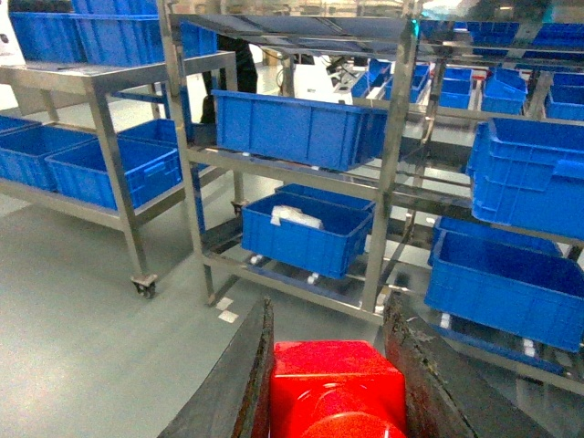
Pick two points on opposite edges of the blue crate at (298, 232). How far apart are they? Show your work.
Physical size ≈ 45.4 cm
Edge pixels: (242, 220), (361, 247)
Apparent size = √((361 - 242)² + (247 - 220)²) = 122 px
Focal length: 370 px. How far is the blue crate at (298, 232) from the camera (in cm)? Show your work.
Distance from the camera = focal length · physical size / apparent size = 370 · 45.4 / 122 = 137.7 cm
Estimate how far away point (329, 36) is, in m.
1.067
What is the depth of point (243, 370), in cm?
7.0
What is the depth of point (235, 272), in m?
1.344
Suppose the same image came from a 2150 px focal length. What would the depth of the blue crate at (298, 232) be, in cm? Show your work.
Distance from the camera = focal length · physical size / apparent size = 2150 · 45.4 / 122 = 800.1 cm
